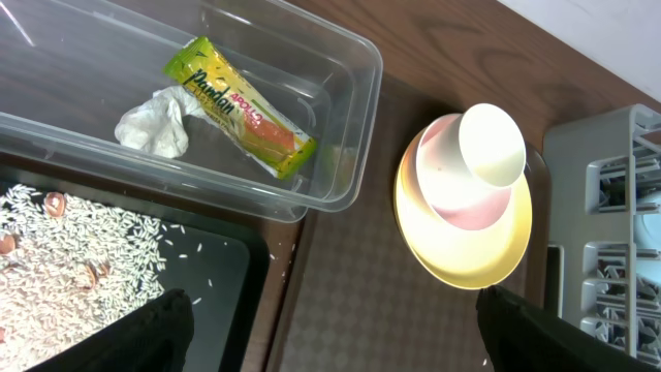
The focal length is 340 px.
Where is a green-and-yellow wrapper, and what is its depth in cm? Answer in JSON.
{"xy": [264, 133], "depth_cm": 29.9}
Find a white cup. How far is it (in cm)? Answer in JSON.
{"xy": [471, 150], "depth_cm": 29.4}
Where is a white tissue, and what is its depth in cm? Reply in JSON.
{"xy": [150, 132], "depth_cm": 24.7}
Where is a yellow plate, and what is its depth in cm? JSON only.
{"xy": [471, 258], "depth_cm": 37.4}
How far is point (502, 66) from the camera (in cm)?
45.4
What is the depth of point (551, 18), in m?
0.482
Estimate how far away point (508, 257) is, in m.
0.378
